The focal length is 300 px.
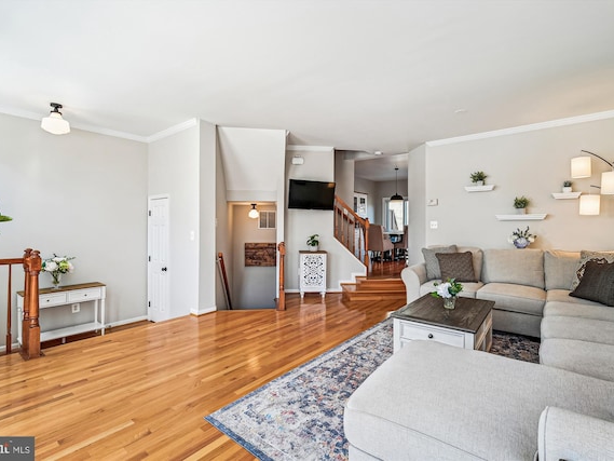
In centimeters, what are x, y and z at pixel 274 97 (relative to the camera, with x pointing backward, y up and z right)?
(-350, 156, -38)

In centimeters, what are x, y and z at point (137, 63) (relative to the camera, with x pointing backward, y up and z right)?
(-276, 156, -158)

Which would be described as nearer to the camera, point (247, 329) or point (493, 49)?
point (493, 49)

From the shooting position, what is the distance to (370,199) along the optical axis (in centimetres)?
1024

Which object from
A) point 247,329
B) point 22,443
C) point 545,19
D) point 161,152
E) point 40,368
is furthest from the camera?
point 161,152

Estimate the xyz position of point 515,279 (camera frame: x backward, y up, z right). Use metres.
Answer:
(-4.01, -0.65, 2.80)

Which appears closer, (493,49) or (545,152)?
(493,49)

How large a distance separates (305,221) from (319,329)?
2.57m

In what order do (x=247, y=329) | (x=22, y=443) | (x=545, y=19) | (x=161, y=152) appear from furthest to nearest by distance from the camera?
(x=161, y=152)
(x=247, y=329)
(x=545, y=19)
(x=22, y=443)

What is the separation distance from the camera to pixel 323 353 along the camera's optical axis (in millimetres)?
3028

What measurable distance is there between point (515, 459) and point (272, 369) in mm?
2004

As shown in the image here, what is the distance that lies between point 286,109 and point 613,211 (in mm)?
4494

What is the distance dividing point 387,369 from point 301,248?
4.30 m

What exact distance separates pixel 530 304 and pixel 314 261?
327cm

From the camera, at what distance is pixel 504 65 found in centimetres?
278

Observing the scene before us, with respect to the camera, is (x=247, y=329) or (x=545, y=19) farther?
(x=247, y=329)

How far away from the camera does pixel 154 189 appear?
16.9ft

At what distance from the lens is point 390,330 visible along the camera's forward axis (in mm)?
3688

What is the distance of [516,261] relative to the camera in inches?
160

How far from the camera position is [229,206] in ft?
20.2

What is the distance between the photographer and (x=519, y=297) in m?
3.42

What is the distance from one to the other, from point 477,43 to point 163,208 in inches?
186

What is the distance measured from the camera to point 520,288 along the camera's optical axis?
3688 millimetres
